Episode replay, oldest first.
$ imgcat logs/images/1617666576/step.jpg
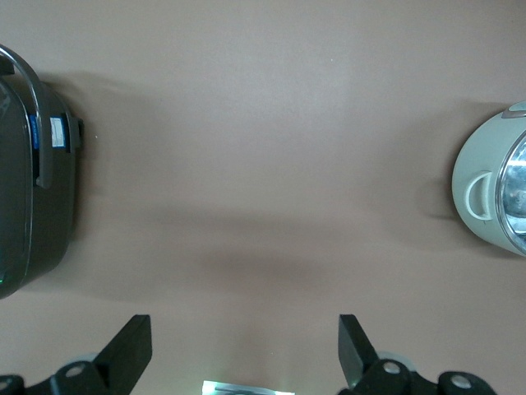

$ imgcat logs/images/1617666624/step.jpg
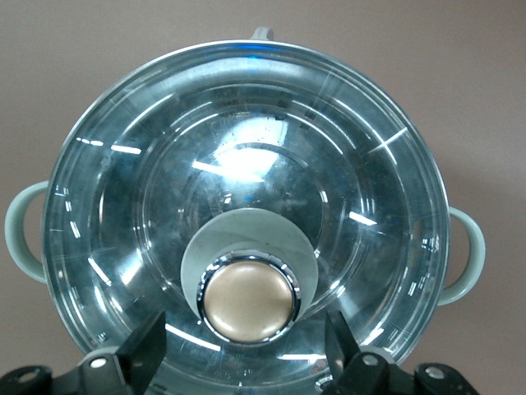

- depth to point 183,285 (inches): 6.3
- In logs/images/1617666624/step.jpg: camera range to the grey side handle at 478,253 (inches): 8.4
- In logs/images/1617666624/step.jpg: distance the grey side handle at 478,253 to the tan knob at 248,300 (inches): 6.7
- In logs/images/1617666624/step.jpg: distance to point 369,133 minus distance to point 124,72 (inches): -3.9
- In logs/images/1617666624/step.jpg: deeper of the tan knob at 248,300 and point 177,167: point 177,167
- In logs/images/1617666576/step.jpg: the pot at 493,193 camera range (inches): 17.9
